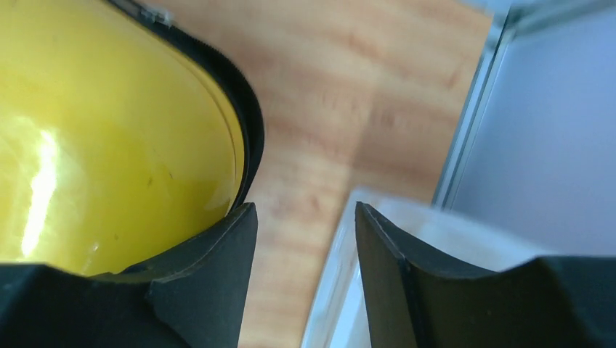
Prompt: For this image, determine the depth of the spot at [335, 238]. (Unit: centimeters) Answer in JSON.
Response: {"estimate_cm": 35.0}

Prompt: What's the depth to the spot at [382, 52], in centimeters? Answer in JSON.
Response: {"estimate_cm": 34.3}

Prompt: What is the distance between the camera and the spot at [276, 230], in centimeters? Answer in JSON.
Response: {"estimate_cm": 34.1}

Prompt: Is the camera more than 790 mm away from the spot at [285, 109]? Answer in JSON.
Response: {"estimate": false}

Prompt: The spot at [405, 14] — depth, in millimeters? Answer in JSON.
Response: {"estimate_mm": 347}

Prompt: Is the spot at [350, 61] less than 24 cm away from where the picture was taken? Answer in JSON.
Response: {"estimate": false}

